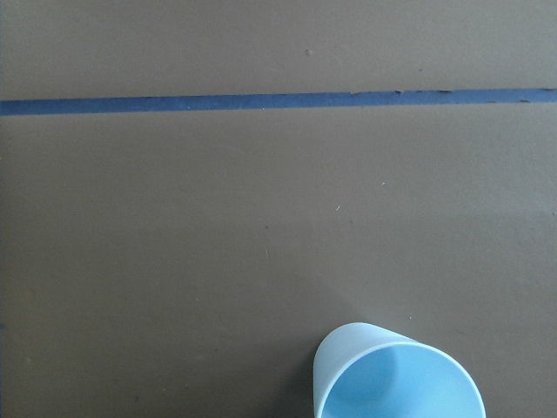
Operator: What's the z-distance of point (483, 119) from the camera, in cm? Tell me briefly.
Robot: About 27.9 centimetres from the camera.
Operator: distance camera point (510, 37)
Measure in cm. Tell me briefly.
Robot: Point (510, 37) sits about 28.3 centimetres away.
Operator: How far is it from point (51, 144) over to point (483, 119), in cm? Tell me briefly.
Robot: My estimate is 28.9 centimetres.
Operator: For this image, determine the depth of point (231, 65). Measure in cm. Tell me briefly.
Robot: About 27.1 centimetres from the camera.
Operator: distance camera point (54, 310)
Measure in cm. Tell me briefly.
Robot: Close to 25.5 centimetres.
Operator: How distant is point (261, 295) from point (499, 55), in cm? Tell me briefly.
Robot: They're about 23.3 centimetres apart.
Operator: Camera-to-point (499, 55) range, in cm? Tell me briefly.
Robot: Its depth is about 28.2 centimetres.
